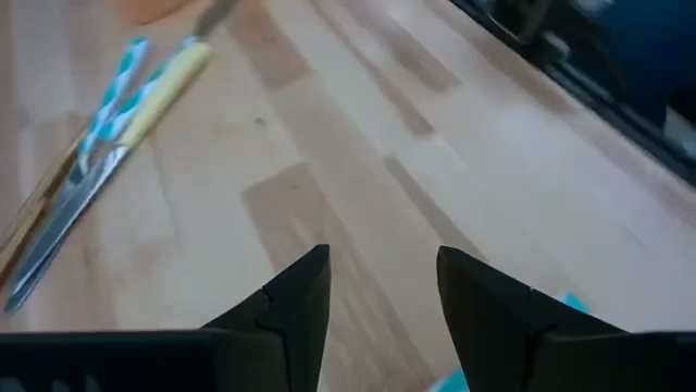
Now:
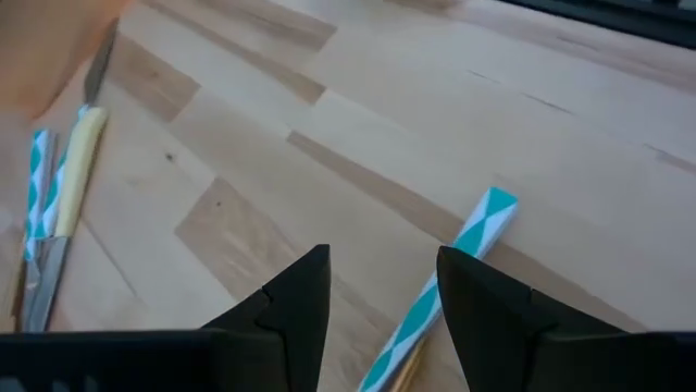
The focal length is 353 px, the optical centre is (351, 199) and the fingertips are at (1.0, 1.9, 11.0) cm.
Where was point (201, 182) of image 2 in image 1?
[284, 159]
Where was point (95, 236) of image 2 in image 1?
[156, 161]
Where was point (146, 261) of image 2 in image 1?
[201, 208]
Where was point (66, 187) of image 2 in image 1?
[149, 102]
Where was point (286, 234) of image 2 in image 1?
[356, 248]
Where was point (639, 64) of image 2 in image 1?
out of view
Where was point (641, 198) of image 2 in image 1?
out of view
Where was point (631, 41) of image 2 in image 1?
out of view
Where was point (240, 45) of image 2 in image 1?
[364, 53]
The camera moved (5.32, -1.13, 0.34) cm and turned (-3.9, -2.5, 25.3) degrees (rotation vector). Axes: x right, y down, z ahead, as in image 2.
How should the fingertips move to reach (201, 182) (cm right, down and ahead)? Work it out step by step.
Match in image 1: (284, 159)
Lens distortion: small
Without the rotation = (284, 159) rotated by (3.9, 2.5, -25.3) degrees = (283, 165)
Disparity in x = 283 - 201 = 82 px
Pixels from centre = 283 - 351 = -68 px
Depth = (focal length * move right - pixels from centre * move ahead) / disparity = (353 * 5.32 - (-68) * 0.34) / 82 = (1877.96 - (-23.12)) / 82 = 1901.08 / 82 = 23.2 cm
Right of the camera = (x - centre x) * depth / focal length = (201 - 351) * 23.2 / 353 = -9.9 cm
Down from the camera = (y - centre y) * depth / focal length = (182 - 199) * 23.2 / 353 = -1.1 cm
Offset = (right, down, depth) - fingertips = (-9.9, -1.1, 23.2) - (1.0, 1.9, 11.0) = (-10.9, -3.0, 12.2) cm
Is that point where the fingertips would close? no
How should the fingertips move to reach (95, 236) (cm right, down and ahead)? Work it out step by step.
Match in image 1: (156, 161)
Lens distortion: small
Without the rotation = (156, 161) rotated by (3.9, 2.5, -25.3) degrees = (172, 221)
Disparity in x = 172 - 95 = 77 px
Pixels from centre = 172 - 351 = -179 px
Depth = (focal length * move right - pixels from centre * move ahead) / disparity = (353 * 5.32 - (-179) * 0.34) / 77 = (1877.96 - (-60.86)) / 77 = 1938.82 / 77 = 25.2 cm
Right of the camera: about -18.6 cm
Down from the camera: about 2.7 cm
Offset = (right, down, depth) - fingertips = (-18.6, 2.7, 25.2) - (1.0, 1.9, 11.0) = (-19.6, 0.8, 14.2) cm
Is that point where the fingertips would close? no
